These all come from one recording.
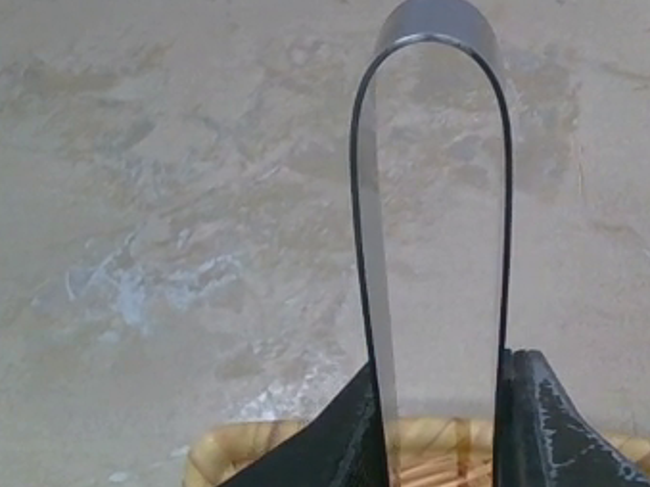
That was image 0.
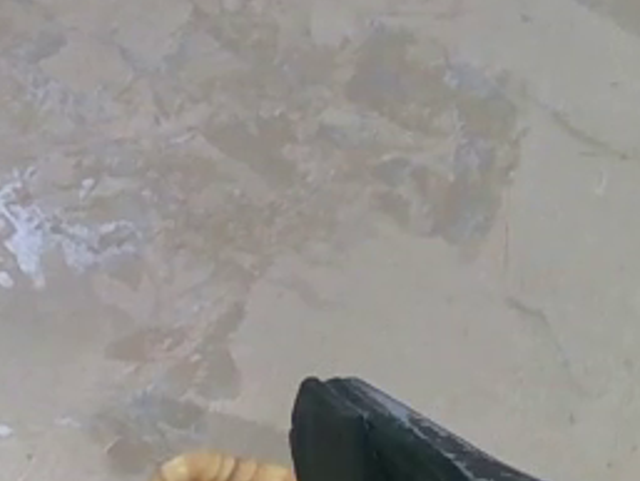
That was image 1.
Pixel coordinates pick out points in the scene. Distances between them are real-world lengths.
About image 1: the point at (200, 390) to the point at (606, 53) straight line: 22.5 centimetres
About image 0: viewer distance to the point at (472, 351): 29.6 centimetres
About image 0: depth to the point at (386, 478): 11.8 centimetres
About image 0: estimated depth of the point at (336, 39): 38.1 centimetres
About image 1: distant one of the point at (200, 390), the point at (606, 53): the point at (606, 53)
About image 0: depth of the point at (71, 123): 38.2 centimetres
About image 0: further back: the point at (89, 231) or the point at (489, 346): the point at (89, 231)
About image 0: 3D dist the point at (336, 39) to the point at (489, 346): 16.4 centimetres
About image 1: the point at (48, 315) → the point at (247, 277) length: 7.4 centimetres
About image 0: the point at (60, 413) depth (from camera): 31.5 centimetres
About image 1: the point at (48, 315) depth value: 36.6 centimetres
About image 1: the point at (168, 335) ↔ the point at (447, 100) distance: 15.0 centimetres
